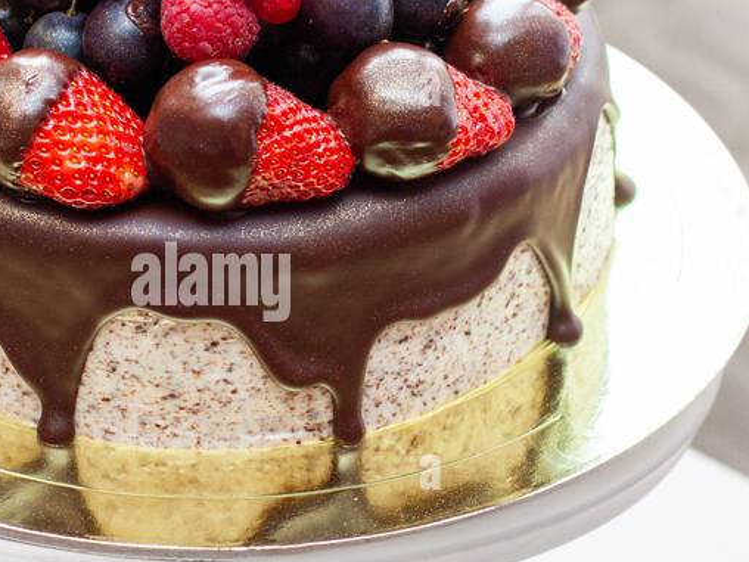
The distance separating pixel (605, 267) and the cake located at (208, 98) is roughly 14.0 cm.
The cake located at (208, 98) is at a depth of 71.0 cm.
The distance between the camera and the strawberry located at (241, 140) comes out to 71.0 cm.
